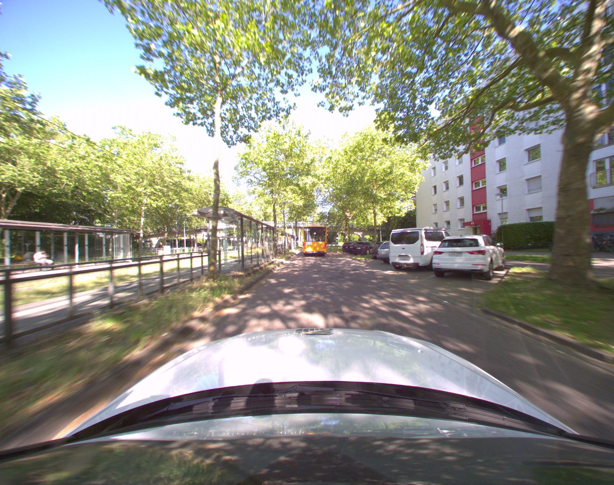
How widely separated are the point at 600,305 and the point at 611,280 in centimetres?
356

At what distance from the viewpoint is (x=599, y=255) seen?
12.3 m

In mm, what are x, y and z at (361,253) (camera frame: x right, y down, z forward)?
(5267, 1250, 23917)

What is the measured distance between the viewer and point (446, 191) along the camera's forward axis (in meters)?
32.0

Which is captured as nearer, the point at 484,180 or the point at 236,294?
the point at 236,294

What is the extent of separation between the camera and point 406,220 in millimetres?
53881

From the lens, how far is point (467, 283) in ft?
24.8

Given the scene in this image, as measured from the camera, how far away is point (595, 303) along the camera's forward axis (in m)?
4.42

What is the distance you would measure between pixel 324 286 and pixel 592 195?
2259 centimetres

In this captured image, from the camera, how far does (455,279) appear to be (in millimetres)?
8420

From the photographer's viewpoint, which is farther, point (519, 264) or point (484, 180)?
point (484, 180)

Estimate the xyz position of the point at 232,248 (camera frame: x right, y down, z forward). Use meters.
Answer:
(-14.82, 1.41, 42.94)

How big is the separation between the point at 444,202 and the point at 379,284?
98.2 ft

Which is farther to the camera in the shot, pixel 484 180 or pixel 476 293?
pixel 484 180

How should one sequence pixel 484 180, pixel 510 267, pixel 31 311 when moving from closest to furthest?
pixel 31 311, pixel 510 267, pixel 484 180

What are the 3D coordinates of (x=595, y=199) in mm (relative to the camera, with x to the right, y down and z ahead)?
(20687, -2995, 16707)

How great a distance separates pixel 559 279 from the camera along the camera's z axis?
5415mm

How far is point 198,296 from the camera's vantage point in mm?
5436

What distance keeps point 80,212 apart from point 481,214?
59142 mm

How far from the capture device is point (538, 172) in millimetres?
20236

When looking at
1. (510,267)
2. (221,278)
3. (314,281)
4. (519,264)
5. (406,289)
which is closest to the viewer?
(406,289)

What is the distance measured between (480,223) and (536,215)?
16.6 feet

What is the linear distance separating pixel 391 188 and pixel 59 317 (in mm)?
21973
